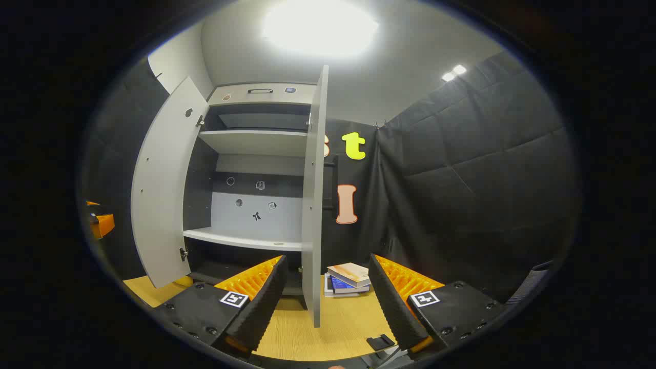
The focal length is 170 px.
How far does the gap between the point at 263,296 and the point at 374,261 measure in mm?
99

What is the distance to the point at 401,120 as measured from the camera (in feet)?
3.32

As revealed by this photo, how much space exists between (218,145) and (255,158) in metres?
0.22

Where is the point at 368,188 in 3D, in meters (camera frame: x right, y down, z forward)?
(0.299, 0.002, 1.253)

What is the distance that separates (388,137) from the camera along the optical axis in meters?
1.19

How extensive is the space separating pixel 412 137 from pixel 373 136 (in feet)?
1.63

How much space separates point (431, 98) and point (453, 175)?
55.6 centimetres

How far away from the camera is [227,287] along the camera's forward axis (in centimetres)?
7.5

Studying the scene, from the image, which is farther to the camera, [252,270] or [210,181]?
[210,181]

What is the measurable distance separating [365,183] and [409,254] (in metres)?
0.68

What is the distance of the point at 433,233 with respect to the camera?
0.70 meters

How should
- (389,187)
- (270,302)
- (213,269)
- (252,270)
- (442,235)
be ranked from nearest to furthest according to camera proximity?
(270,302)
(252,270)
(213,269)
(442,235)
(389,187)

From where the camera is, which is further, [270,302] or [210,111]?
[210,111]

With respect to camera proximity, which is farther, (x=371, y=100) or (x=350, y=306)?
(x=371, y=100)

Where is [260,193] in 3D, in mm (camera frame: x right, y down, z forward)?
(-351, 27, 774)

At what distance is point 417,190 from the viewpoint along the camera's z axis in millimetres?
851

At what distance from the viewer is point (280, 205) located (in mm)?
790

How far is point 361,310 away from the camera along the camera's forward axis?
0.49 metres

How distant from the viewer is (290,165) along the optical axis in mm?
831

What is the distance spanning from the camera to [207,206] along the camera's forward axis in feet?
2.12

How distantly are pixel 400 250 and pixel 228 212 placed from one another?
3.523 ft

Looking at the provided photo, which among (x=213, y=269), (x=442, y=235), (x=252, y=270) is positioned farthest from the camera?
(x=442, y=235)

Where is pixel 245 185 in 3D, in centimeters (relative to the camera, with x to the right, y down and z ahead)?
(-43.0, -2.0, 76.2)
